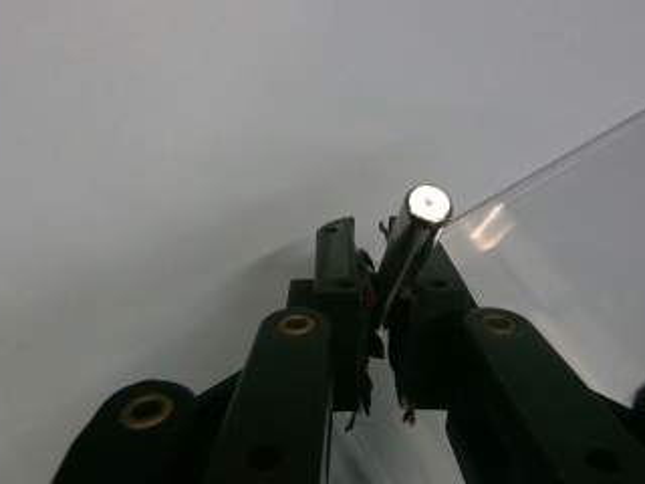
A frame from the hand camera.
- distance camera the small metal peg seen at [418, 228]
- 64 mm.
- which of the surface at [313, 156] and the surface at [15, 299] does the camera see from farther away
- Farther: the surface at [313, 156]
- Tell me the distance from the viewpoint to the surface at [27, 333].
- Depth: 110 mm.
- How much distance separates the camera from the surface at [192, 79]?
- Approximately 151 mm.
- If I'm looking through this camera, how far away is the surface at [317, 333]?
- It's about 70 mm away.
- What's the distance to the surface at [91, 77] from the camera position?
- About 148 mm.
